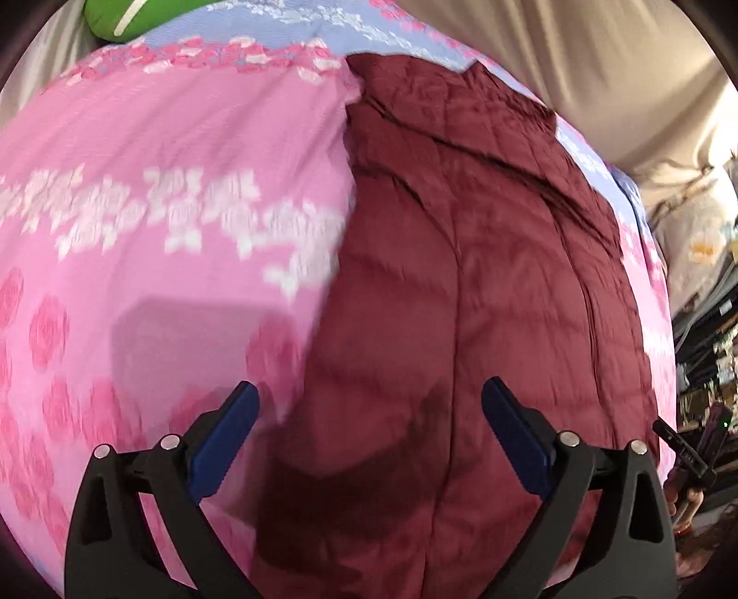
### Calculate the distance from the surface at <484, 363> to the surface at <299, 348>. No need to be exact.
10 cm

### Between the surface at <220, 472> and the surface at <484, 363>, which is at greater depth?
the surface at <484, 363>

### Tell me the distance from the viewpoint to the surface at <425, 416>. No need to be exact.
13 cm

### Find the distance between the surface at <246, 110> and the camera. No need to be exact.
18 cm

### quick check: the surface at <479, 224> or the surface at <299, 348> closer to cam?
the surface at <299, 348>

### The surface at <541, 440> is how far from the camera? No need to be exact.
6 cm

### How far would I have to move to get from the surface at <246, 110> to the surface at <425, 416> in a straight line? No need to be exact.
26 cm

